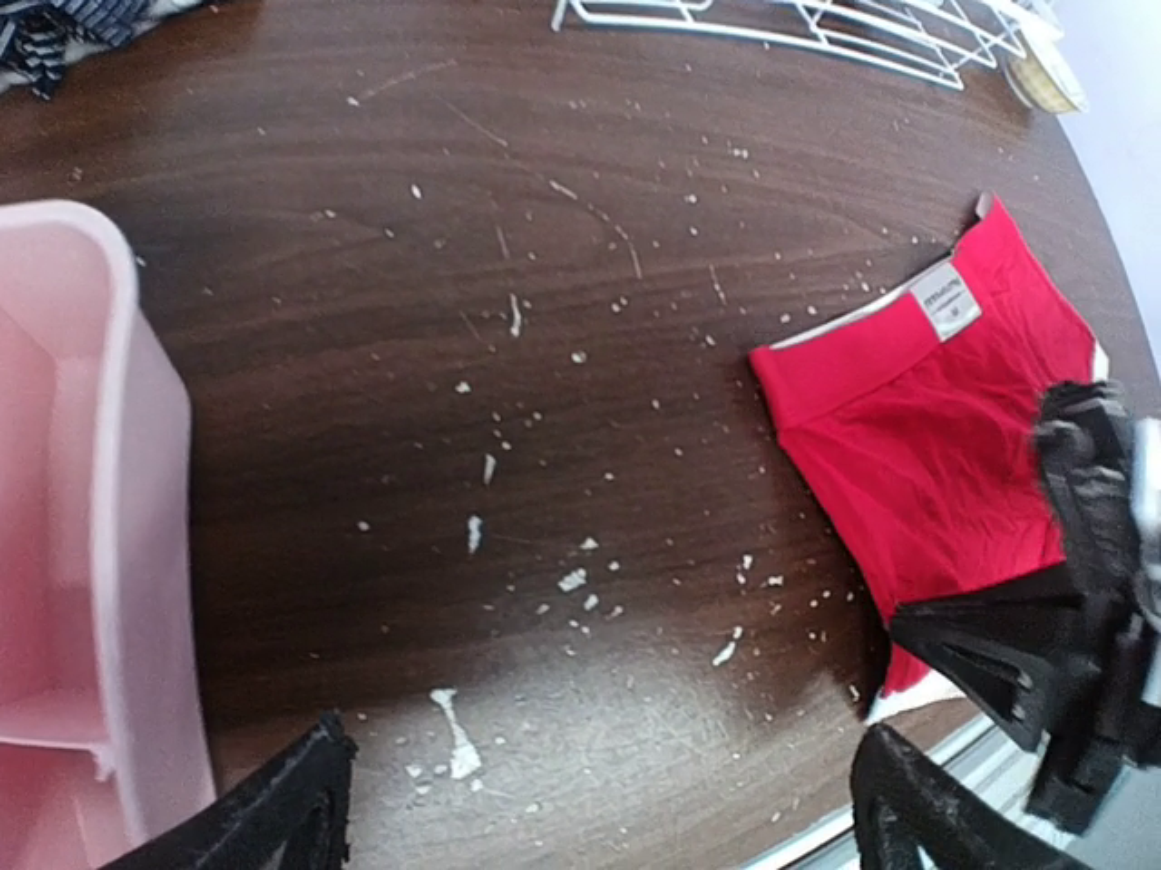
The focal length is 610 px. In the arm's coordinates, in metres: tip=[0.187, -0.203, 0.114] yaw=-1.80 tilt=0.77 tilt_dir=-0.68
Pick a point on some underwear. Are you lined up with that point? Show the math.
Underwear: at (904, 403)
Going straight down, the gripper lands at: (485, 683)
Gap right in the picture ≈ 0.195 m
Gap up in the picture ≈ 0.116 m
Picture right, in the arm's axes = (cos(yaw), sin(yaw)) = (cos(-1.80), sin(-1.80)) = (-0.227, -0.974)
Picture up, in the arm's axes = (-sin(yaw), cos(yaw)) = (0.974, -0.227)
Move = gap right × picture right + gap up × picture up = 0.195 × (-0.227, -0.974) + 0.116 × (0.974, -0.227) = (0.069, -0.216) m
Target = tip + move = (0.187, -0.203) + (0.069, -0.216) = (0.256, -0.419) m
Distance to move = √(0.069² + (-0.216)²) = 0.227 m
Lined up (within 0.02 m)? 0.227 ≥ 0.02, so no
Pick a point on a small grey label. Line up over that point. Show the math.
Small grey label: at (946, 298)
Going straight down, the gripper lands at: (485, 683)
Gap right in the picture ≈ 0.251 m
Gap up in the picture ≈ 0.188 m
Picture right, in the arm's axes = (cos(yaw), sin(yaw)) = (cos(-1.80), sin(-1.80)) = (-0.227, -0.974)
Picture up, in the arm's axes = (-sin(yaw), cos(yaw)) = (0.974, -0.227)
Move = gap right × picture right + gap up × picture up = 0.251 × (-0.227, -0.974) + 0.188 × (0.974, -0.227) = (0.126, -0.287) m
Target = tip + move = (0.187, -0.203) + (0.126, -0.287) = (0.313, -0.490) m
Distance to move = √(0.126² + (-0.287)²) = 0.313 m
Lined up before moving (within 0.02 m)? 0.313 ≥ 0.02, so no
